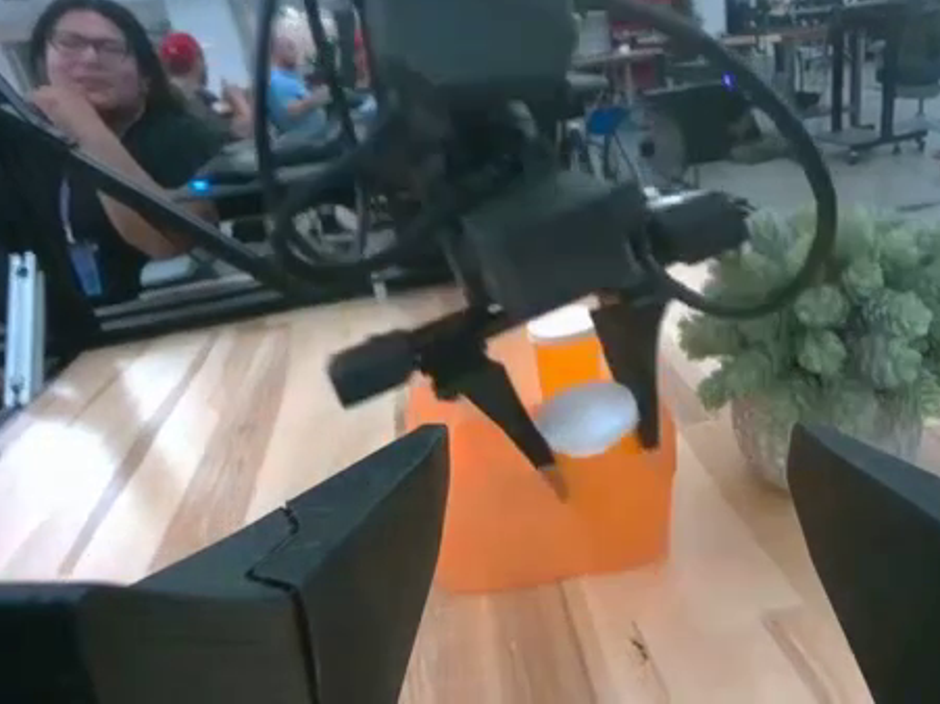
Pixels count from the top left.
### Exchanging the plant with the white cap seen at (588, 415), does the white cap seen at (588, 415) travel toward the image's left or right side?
right

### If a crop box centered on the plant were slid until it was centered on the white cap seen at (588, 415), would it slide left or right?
left

